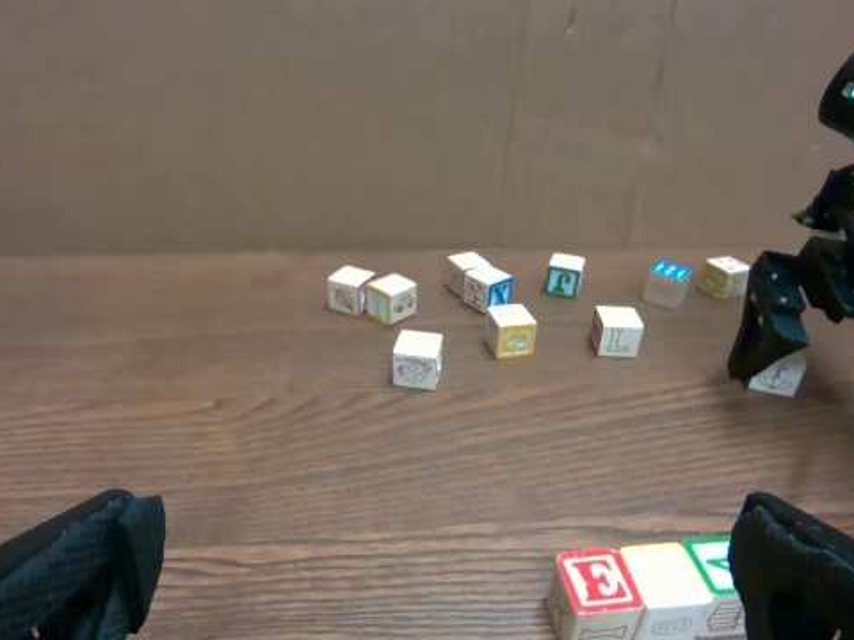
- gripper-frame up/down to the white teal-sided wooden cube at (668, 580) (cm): 13.5 down
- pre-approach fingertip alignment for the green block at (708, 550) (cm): 13.0 to the right / 13.5 down
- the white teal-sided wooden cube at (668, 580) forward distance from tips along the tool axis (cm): 10.1
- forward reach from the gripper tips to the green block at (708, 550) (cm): 11.7
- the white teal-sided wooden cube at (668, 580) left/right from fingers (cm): 10.5 to the right
